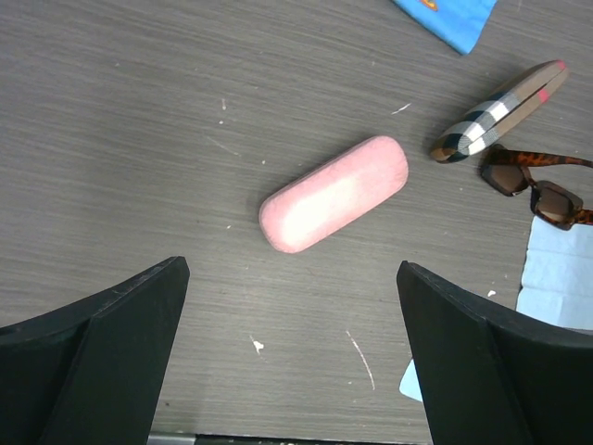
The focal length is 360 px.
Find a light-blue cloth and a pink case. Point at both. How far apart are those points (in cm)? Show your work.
Light-blue cloth: at (458, 20), depth ≈ 38.4 cm
Pink case: at (336, 194), depth ≈ 34.1 cm
Gap across the image ≈ 23.3 cm
Depth gap = 38.4 - 34.1 = 4.3 cm
Total distance = √(gap across the image² + depth gap²) = √(23.3² + 4.3²) = 23.7 cm
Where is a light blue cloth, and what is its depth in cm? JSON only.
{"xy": [557, 280], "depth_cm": 44.6}
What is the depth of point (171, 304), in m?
0.13
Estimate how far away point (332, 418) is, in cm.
40.0
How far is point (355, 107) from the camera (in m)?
0.38
